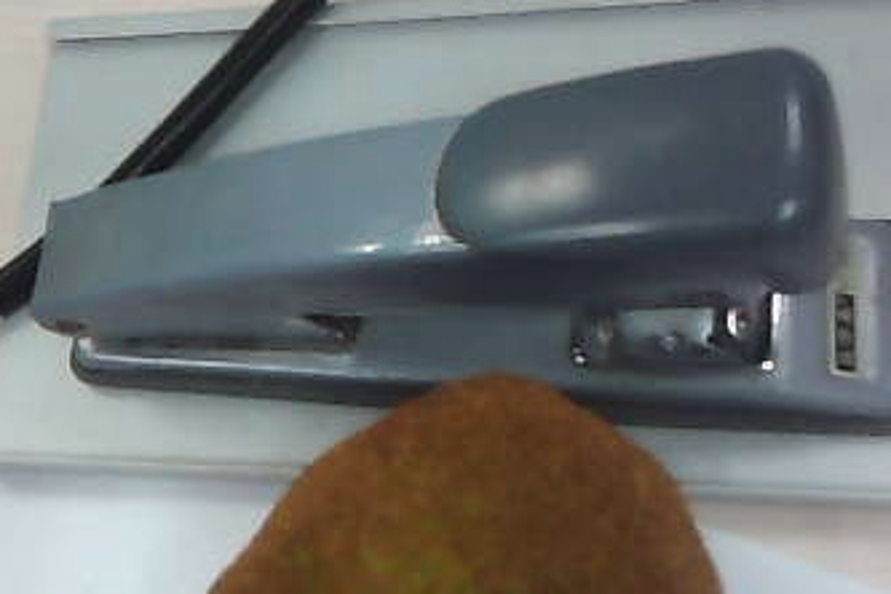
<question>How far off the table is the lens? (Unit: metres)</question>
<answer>approx. 0.191 m</answer>
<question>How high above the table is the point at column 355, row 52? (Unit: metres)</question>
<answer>approx. 0.000 m</answer>
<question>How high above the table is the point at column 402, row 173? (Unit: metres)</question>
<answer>approx. 0.049 m</answer>
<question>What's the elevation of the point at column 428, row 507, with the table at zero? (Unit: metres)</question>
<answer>approx. 0.052 m</answer>
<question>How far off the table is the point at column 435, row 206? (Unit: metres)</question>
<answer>approx. 0.051 m</answer>
